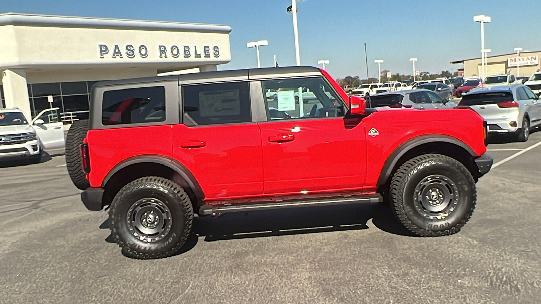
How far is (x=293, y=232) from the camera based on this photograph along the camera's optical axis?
5.46m

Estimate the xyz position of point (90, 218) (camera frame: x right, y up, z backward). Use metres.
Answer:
(-2.67, -0.98, -6.66)

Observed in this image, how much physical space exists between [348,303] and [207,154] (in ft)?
6.92

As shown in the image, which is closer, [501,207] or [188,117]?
[188,117]

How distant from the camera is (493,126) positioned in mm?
11844

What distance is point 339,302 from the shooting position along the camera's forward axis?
3.60 m

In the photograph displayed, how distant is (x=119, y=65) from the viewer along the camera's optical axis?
27.4m

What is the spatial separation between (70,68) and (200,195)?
2458cm

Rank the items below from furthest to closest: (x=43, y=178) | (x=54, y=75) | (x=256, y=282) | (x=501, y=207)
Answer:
1. (x=54, y=75)
2. (x=43, y=178)
3. (x=501, y=207)
4. (x=256, y=282)

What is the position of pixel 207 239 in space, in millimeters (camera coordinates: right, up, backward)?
(-765, -1055, -5418)

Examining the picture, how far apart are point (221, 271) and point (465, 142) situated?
299cm

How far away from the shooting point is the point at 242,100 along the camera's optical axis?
195 inches

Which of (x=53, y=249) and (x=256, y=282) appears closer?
(x=256, y=282)

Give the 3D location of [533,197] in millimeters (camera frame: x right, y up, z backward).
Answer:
(3755, -654, -6406)

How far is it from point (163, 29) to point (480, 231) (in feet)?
86.9

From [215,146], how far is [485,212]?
3645 mm

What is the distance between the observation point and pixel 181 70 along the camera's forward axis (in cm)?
3319

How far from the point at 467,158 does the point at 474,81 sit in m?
38.5

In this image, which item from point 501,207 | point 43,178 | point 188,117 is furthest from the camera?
point 43,178

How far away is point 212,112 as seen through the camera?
4914 millimetres

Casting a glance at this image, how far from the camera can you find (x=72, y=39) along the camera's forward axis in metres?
25.0

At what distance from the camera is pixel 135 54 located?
2756cm

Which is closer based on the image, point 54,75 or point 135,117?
point 135,117
